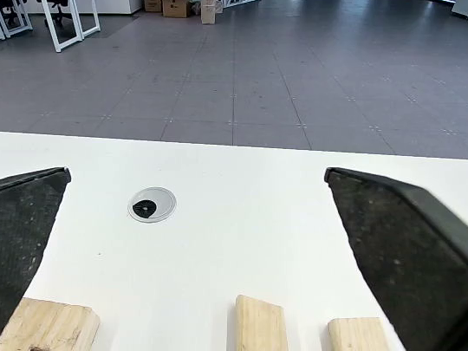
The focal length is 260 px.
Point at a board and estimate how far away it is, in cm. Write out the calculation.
Pixel: (261, 321)
Edges: (237, 323), (284, 323)
Size in pixels = 284 - 237 = 47 px
True size ≈ 3.6 cm
Depth = focal length * true size / size in pixels = 260 * 3.6 / 47 = 19.9 cm
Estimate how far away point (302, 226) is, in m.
0.29
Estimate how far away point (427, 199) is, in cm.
6.0
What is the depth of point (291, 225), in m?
0.29
